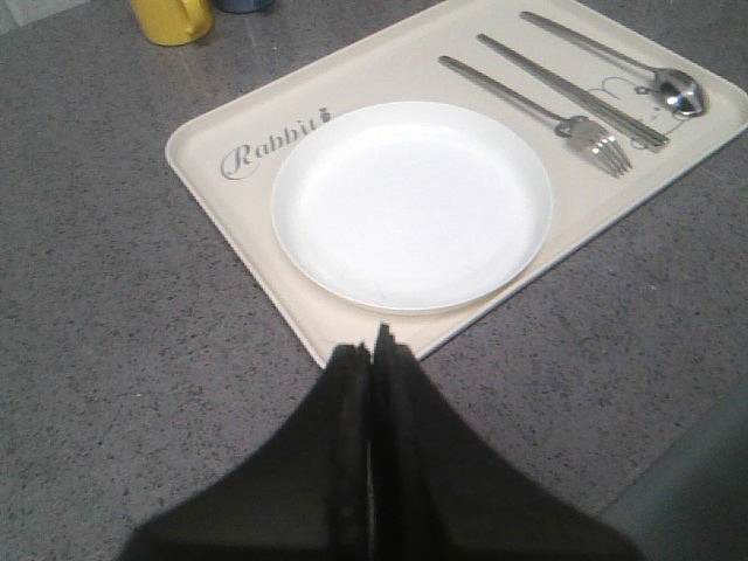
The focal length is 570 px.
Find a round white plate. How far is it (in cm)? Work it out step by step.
Location: (414, 205)
Edge pixels: (272, 207), (551, 207)
Size in pixels = 551 - 272 = 279 px
True size ~ 18.2 cm
Distance from the camera = focal length * true size / size in pixels = 570 * 18.2 / 279 = 37.2 cm
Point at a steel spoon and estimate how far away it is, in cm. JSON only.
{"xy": [679, 90], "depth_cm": 43.9}
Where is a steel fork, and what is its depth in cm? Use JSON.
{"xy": [588, 137], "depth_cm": 42.4}
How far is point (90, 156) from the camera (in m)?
0.452
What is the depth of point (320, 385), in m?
0.099
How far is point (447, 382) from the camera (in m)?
0.319
